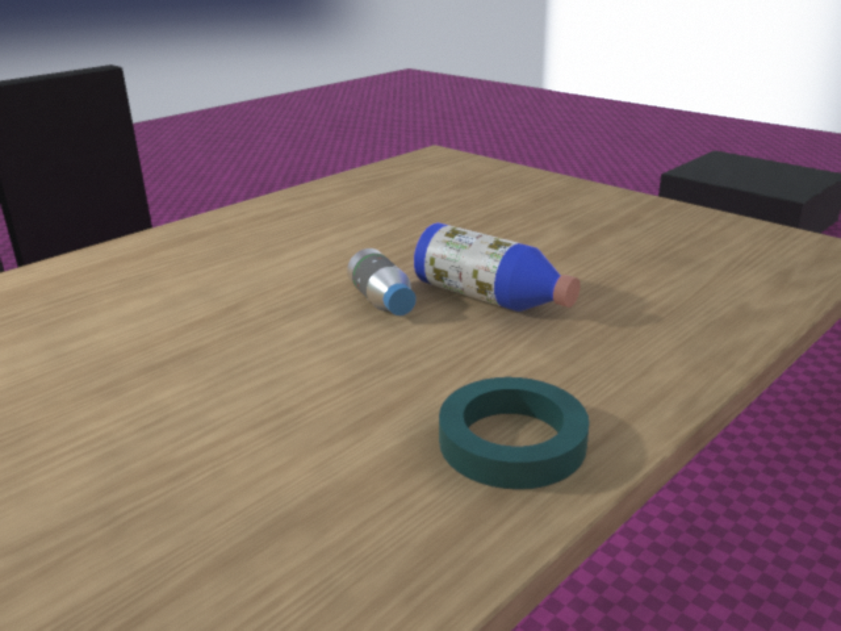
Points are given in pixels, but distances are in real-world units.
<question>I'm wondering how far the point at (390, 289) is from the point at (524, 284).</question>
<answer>about 0.131 metres</answer>
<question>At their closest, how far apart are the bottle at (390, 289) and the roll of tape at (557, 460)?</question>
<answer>about 0.164 metres</answer>
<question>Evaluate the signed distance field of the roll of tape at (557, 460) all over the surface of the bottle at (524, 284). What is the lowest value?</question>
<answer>about 0.138 metres</answer>
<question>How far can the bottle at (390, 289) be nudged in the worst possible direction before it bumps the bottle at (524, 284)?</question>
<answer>about 0.019 metres</answer>
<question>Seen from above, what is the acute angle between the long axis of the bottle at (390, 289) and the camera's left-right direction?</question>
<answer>about 65 deg</answer>
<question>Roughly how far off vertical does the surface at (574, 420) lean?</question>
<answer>about 90 deg</answer>
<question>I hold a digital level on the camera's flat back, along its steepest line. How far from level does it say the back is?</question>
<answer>about 63 deg</answer>
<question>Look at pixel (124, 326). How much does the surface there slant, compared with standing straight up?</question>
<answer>about 90 deg</answer>
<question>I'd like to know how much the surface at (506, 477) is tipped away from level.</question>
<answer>about 90 deg</answer>
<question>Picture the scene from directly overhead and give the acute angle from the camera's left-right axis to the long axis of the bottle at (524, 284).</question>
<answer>about 39 deg</answer>
